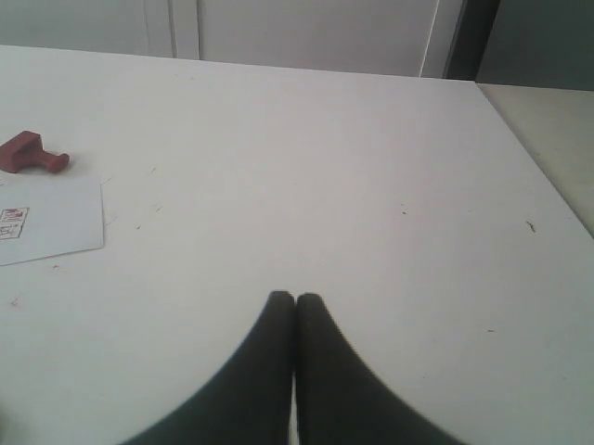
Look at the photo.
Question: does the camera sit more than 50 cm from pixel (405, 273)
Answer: No.

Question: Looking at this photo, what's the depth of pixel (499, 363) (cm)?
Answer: Close to 30.4 cm.

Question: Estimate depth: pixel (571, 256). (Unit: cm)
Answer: About 39.4 cm.

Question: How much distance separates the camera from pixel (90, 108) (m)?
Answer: Its depth is about 0.558 m.

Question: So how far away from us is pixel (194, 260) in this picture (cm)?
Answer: Pixel (194, 260) sits about 36.3 cm away.

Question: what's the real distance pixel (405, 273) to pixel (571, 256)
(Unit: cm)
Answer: About 15.1 cm.

